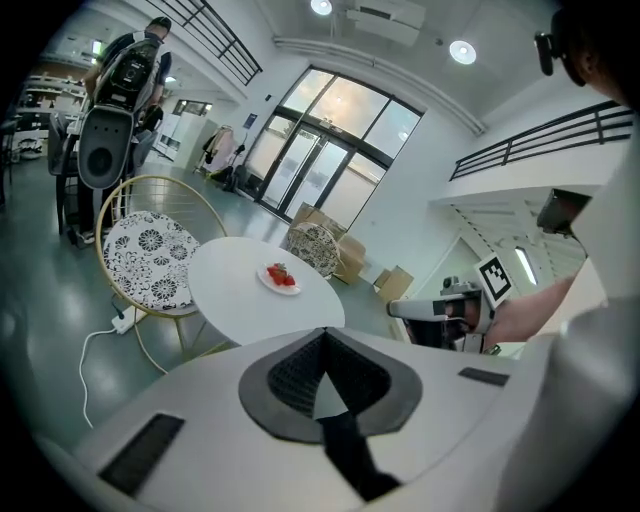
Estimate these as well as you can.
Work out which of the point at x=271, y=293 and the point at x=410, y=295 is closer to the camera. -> The point at x=271, y=293
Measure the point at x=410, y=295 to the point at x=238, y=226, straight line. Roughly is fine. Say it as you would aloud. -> Four hundred thirty-two centimetres
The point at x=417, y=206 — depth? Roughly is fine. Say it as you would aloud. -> Three hundred fifteen centimetres
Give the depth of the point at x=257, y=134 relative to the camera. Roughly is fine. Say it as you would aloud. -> Three hundred forty-five centimetres
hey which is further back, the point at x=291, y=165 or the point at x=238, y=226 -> The point at x=291, y=165
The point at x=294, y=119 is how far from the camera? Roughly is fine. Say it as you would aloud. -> Three hundred twenty-seven centimetres
